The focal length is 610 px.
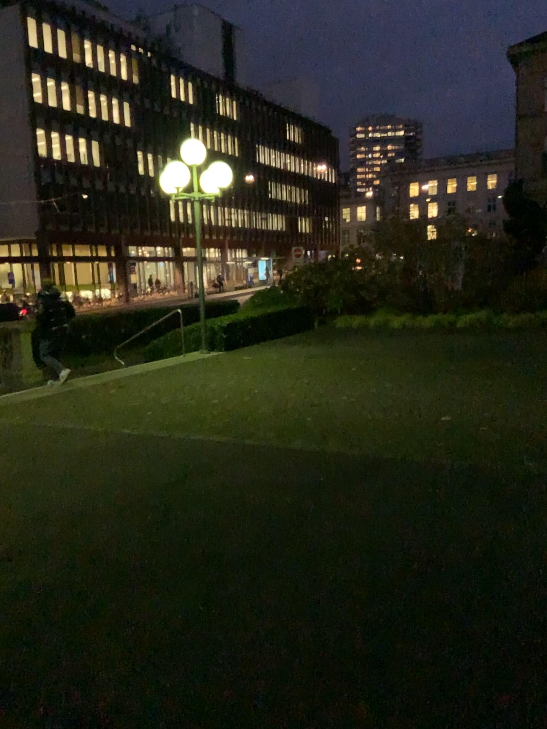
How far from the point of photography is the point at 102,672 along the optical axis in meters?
2.47

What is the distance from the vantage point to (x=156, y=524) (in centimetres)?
390

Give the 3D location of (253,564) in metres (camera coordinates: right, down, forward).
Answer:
(-0.10, 1.13, 3.31)

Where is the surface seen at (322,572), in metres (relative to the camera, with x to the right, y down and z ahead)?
(0.26, 1.13, 3.19)

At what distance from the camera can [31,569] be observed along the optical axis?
11.1ft

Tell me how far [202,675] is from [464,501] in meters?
2.23

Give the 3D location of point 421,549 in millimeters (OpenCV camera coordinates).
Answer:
(834, 1079, 3393)

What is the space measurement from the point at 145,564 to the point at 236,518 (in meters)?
0.74

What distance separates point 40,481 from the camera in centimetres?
487

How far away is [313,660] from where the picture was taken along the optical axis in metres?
2.48

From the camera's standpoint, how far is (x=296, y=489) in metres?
4.40

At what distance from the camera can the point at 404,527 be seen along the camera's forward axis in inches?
145

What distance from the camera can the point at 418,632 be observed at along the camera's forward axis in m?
2.64

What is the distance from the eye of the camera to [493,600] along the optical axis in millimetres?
2855
